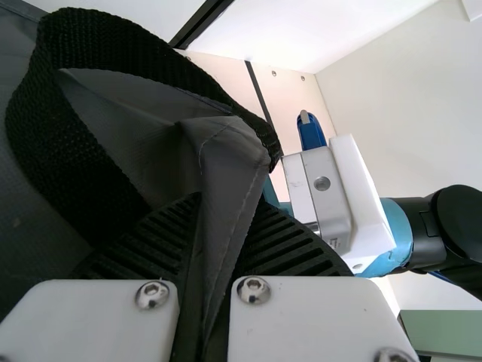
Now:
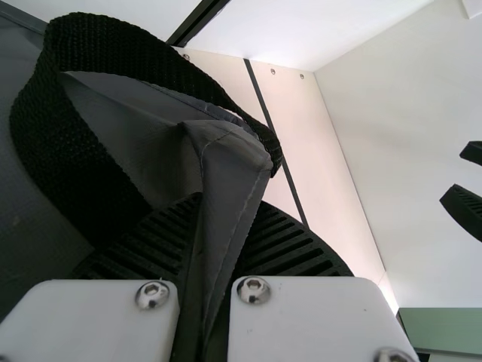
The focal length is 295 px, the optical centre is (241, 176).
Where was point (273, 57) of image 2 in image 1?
[274, 59]
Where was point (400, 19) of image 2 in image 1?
[401, 22]
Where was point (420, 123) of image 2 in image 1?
[421, 125]
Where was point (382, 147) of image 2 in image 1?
[382, 149]
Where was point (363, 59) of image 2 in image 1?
[364, 61]
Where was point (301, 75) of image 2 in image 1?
[302, 77]
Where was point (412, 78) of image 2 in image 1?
[413, 80]
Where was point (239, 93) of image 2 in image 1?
[239, 94]
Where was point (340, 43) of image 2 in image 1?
[341, 45]
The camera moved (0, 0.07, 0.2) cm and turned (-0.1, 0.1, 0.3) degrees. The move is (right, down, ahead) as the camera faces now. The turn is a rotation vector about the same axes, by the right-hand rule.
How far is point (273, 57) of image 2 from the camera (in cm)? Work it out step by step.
Match in image 1: (274, 59)
Lens distortion: small
With the camera's turn undone = (274, 59) rotated by (0.1, -0.1, -0.3) degrees = (273, 58)
Shift in y = 58 - 57 = 1 px, too small to triangulate
Depth by eye ≈ 65.8 cm
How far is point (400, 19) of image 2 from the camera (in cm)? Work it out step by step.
Match in image 1: (401, 22)
Lens distortion: small
With the camera's turn undone = (401, 22) rotated by (0.1, -0.1, -0.3) degrees = (400, 21)
Shift in y = 21 - 19 = 2 px, too small to triangulate
Depth by eye ≈ 68.0 cm
